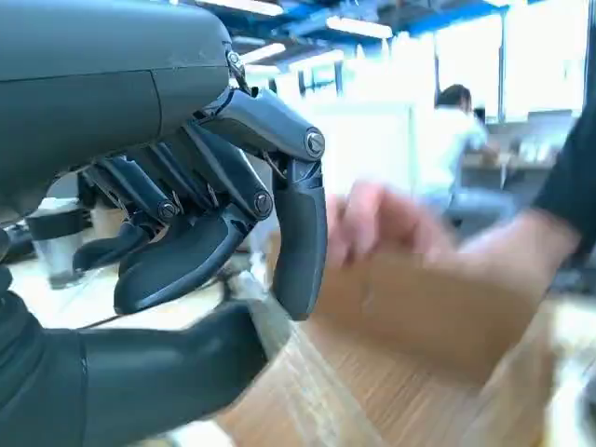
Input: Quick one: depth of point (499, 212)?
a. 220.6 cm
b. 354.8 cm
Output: a. 220.6 cm
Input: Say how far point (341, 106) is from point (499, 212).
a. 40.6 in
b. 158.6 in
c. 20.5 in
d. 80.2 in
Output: d. 80.2 in
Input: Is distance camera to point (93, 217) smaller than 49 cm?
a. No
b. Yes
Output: a. No
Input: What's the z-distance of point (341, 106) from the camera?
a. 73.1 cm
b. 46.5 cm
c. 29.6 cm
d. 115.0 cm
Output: b. 46.5 cm
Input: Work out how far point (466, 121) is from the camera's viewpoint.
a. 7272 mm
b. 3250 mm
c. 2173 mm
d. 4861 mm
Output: c. 2173 mm
